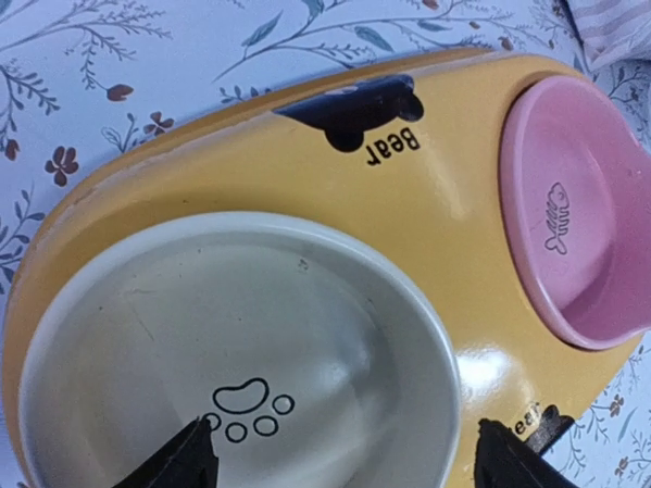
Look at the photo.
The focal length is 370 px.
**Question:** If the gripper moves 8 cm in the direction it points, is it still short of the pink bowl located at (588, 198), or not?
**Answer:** Yes

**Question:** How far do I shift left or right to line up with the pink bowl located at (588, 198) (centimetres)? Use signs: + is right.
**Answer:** 14

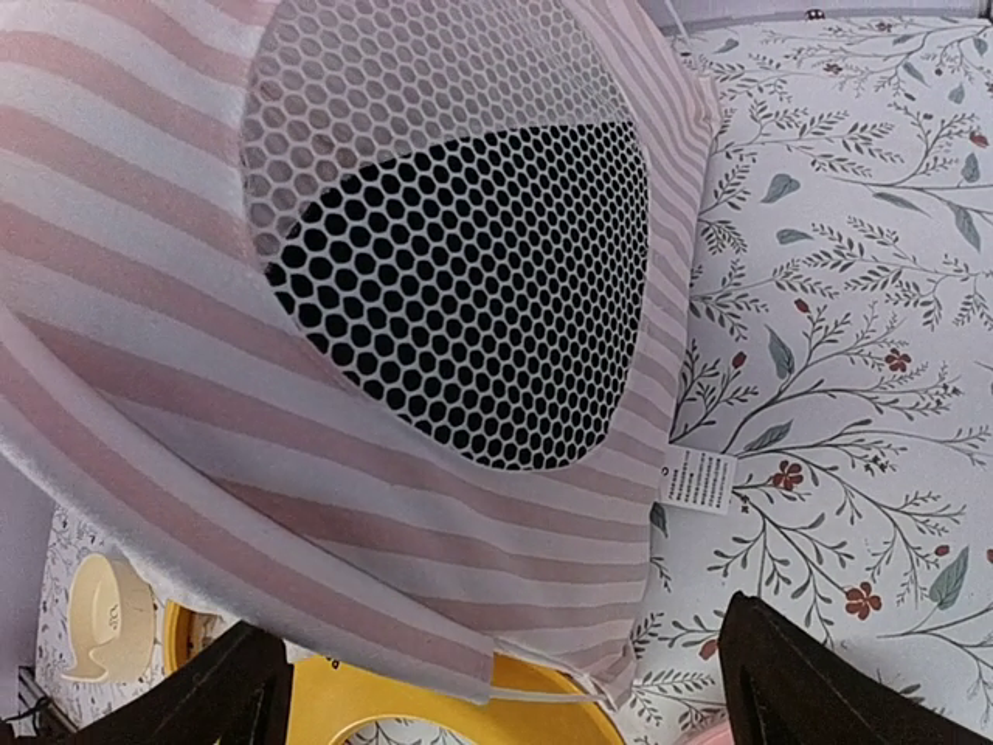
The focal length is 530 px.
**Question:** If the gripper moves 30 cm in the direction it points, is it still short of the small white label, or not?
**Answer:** No

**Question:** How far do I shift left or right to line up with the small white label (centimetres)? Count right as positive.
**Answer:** 10

